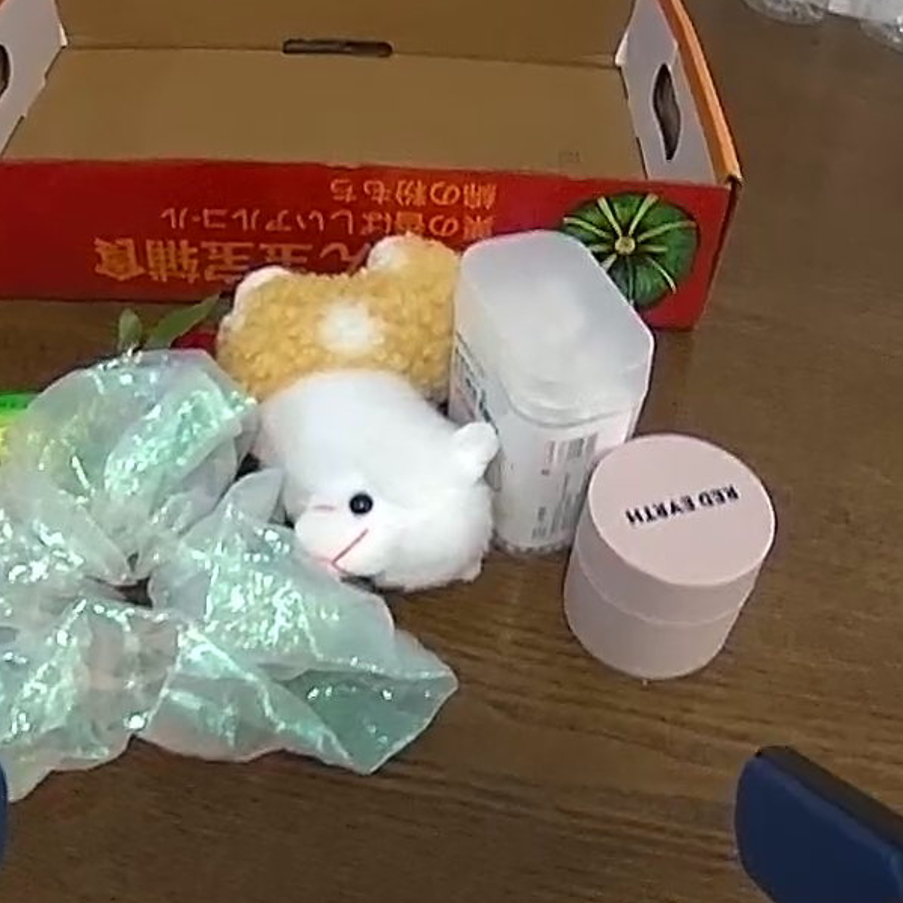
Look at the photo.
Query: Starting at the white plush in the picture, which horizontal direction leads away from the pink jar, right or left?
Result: left
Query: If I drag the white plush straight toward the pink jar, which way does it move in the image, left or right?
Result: right
